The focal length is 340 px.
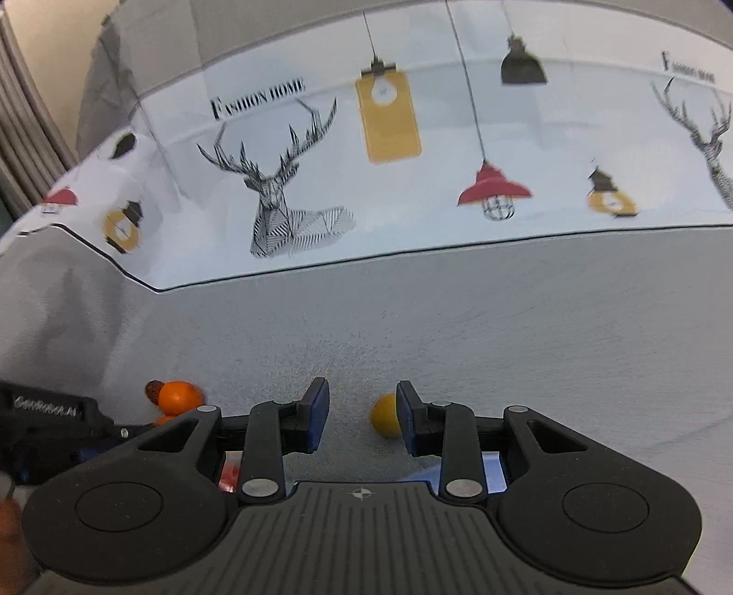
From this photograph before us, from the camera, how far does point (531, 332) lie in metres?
0.240

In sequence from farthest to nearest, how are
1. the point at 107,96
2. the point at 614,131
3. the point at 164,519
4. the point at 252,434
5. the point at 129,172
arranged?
the point at 107,96
the point at 129,172
the point at 614,131
the point at 252,434
the point at 164,519

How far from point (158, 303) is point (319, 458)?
0.290 metres

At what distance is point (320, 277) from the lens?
1.100 feet

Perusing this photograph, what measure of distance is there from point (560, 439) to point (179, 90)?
52.9 centimetres

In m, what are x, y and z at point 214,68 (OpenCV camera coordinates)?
(-0.198, -0.303, 0.349)

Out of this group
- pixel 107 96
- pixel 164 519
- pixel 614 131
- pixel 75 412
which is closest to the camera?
pixel 164 519

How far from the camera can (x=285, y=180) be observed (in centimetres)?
40.1

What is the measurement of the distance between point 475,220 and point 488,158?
8.5cm

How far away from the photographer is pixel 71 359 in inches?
10.47

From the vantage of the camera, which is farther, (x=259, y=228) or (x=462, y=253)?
(x=259, y=228)

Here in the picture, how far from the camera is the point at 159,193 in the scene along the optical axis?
42.0cm

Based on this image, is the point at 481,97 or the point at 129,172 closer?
the point at 481,97

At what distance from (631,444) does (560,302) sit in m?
0.128

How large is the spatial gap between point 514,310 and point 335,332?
0.481 feet

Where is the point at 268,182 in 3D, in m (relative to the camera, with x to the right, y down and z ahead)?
(-0.123, -0.146, 0.408)

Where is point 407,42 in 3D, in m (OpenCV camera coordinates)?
(0.049, -0.297, 0.321)

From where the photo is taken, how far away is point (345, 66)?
346 millimetres

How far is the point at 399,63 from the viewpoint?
335 millimetres

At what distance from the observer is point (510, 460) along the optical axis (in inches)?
2.97

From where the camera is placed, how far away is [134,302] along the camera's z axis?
14.10 inches

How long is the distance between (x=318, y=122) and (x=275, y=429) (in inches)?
15.29

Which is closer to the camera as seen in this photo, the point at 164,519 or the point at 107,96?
the point at 164,519
